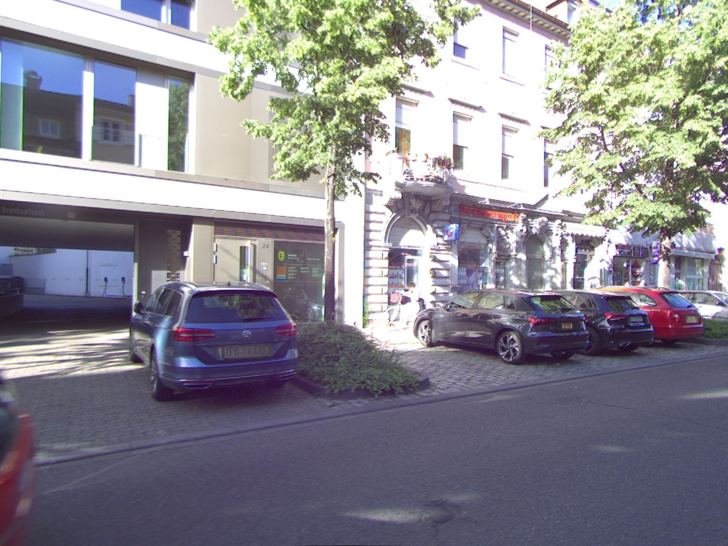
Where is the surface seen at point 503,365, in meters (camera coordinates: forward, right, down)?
(8.29, 2.56, 1.63)

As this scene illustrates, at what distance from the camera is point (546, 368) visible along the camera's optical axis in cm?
820

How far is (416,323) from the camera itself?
1138cm

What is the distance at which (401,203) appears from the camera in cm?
1510

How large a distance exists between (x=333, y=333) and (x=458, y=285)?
38.0ft

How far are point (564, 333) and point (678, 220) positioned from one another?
1006cm

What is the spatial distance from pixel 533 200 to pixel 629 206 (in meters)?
5.84

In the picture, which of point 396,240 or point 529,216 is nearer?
point 396,240

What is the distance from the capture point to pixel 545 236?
19.2 meters

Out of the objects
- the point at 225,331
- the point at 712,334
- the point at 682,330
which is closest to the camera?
the point at 225,331

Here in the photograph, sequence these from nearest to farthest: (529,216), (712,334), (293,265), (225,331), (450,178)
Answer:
(225,331)
(712,334)
(450,178)
(529,216)
(293,265)

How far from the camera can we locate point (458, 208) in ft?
54.1

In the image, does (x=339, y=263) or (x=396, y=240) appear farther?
(x=396, y=240)

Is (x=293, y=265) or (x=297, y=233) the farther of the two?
(x=293, y=265)

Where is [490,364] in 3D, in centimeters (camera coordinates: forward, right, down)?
(843, 237, 164)

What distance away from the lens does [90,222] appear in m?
13.1

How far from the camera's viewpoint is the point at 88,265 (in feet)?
110

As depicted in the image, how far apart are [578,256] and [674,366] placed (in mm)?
13954

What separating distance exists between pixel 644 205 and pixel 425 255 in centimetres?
661

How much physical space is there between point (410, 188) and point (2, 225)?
13.2m

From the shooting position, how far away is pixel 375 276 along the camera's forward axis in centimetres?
1450

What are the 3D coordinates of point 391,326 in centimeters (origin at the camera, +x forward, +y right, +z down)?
(1382, 84, 158)

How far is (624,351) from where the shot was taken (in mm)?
10307
